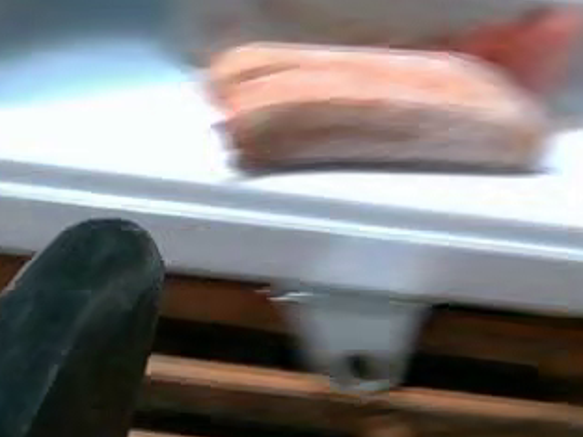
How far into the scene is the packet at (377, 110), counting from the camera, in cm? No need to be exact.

approx. 25 cm

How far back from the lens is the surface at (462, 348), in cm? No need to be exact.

approx. 26 cm

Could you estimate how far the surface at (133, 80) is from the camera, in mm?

approx. 300 mm

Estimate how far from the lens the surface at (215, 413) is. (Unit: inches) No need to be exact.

approx. 9 in

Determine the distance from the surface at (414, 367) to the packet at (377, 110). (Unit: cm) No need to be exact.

approx. 9 cm

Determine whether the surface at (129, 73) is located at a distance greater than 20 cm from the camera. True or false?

true

